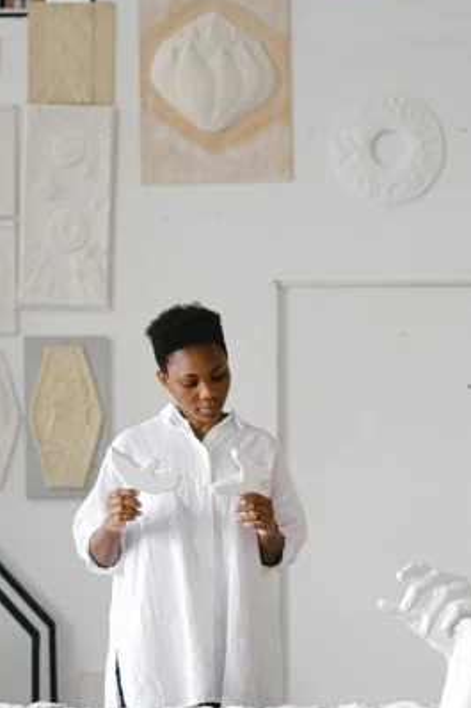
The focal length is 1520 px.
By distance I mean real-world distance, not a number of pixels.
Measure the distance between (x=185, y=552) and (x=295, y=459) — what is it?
2.34 metres

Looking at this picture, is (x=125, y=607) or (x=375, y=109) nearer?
(x=125, y=607)

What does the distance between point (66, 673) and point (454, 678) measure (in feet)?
13.1

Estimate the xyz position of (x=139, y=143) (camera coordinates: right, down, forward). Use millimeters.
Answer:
(-391, -856, 6281)

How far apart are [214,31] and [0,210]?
1139mm

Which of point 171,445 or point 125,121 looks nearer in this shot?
point 171,445

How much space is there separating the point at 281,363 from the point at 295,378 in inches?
3.2

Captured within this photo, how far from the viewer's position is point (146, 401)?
6.17m

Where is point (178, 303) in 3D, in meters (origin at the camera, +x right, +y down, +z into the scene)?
(-0.23, -0.21, 6.23)

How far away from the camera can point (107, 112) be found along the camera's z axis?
20.7 feet

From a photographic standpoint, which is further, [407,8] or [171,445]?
[407,8]

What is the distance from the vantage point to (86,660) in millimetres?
6060

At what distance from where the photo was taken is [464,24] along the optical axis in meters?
6.27

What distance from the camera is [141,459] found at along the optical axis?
390 centimetres

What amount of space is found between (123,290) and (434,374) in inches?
51.6

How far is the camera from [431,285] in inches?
244

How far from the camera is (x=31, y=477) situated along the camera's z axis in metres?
6.17

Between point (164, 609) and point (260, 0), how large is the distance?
3.30 m

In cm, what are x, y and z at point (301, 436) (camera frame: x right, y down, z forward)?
(27, 34, 615)

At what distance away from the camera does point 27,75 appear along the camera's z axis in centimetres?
638

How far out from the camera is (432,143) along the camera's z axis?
6.23 m
